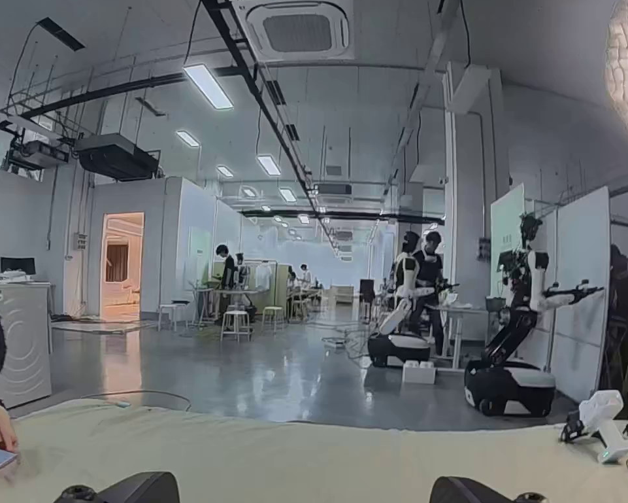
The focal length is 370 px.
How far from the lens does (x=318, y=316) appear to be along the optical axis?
6788mm

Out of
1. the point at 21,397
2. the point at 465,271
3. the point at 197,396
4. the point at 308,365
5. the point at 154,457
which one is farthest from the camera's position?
the point at 465,271

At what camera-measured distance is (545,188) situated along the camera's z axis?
20.989ft

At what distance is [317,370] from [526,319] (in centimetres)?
217.0

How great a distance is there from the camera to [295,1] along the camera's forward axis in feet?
9.017

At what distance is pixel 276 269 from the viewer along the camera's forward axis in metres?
6.758

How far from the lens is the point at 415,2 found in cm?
445.4

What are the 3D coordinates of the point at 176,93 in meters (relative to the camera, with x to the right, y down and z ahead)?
(-2.544, -3.072, 6.415)

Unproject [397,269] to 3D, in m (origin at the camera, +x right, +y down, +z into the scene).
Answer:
(0.948, 0.193, 4.142)

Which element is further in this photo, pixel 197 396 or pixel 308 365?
pixel 308 365

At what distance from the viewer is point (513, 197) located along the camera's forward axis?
370.3cm

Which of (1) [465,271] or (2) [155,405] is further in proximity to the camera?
(1) [465,271]

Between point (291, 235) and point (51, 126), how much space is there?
5380 mm

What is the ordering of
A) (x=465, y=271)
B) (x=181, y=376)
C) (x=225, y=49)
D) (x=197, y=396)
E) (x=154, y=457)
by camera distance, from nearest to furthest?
(x=154, y=457), (x=197, y=396), (x=181, y=376), (x=225, y=49), (x=465, y=271)

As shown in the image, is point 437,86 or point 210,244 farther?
point 210,244

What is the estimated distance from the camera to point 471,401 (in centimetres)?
256.3

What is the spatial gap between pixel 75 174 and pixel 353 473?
7773 millimetres

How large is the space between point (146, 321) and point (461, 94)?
21.155ft

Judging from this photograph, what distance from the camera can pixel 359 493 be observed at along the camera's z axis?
60.0 cm

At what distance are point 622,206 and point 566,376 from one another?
18.892ft

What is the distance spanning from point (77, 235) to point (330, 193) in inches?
206.19

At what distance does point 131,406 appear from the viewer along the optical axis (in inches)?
39.42

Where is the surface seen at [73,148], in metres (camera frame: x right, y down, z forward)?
(-4.424, -2.128, 5.911)
